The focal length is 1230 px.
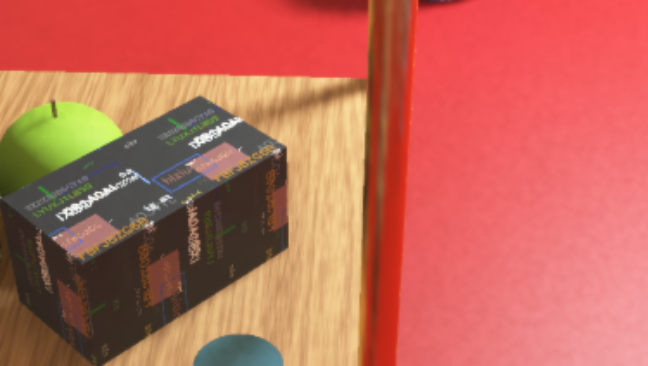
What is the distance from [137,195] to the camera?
1.865 feet

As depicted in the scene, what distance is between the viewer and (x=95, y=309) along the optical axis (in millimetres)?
551

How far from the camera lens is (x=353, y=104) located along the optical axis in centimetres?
74.9

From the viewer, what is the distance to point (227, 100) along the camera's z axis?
0.75 m

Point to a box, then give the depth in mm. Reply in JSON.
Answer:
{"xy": [147, 227], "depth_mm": 552}

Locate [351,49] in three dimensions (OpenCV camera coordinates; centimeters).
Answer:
(1.8, -8.9, 82.1)

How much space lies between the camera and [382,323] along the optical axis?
1.617 feet

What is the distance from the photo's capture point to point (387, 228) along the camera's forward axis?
0.46 meters

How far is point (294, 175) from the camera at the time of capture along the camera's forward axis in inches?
27.24

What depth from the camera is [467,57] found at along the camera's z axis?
0.81m

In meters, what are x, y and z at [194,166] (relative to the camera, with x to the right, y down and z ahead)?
(-0.062, -0.008, 0.587)
